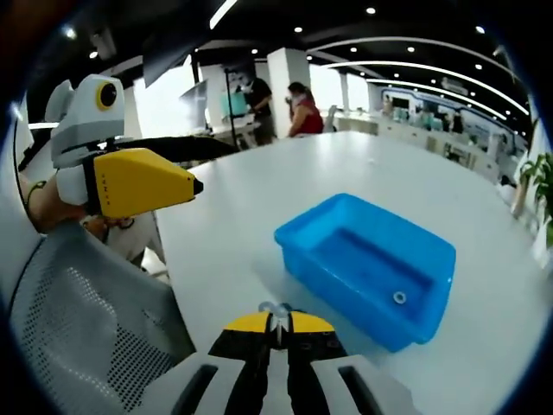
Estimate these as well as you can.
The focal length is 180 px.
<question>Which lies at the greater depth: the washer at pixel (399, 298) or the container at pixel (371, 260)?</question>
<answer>container</answer>
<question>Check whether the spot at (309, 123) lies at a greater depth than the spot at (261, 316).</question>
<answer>yes</answer>
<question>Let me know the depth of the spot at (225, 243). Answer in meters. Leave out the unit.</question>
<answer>0.25</answer>
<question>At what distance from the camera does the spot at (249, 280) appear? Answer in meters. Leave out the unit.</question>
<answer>0.20</answer>
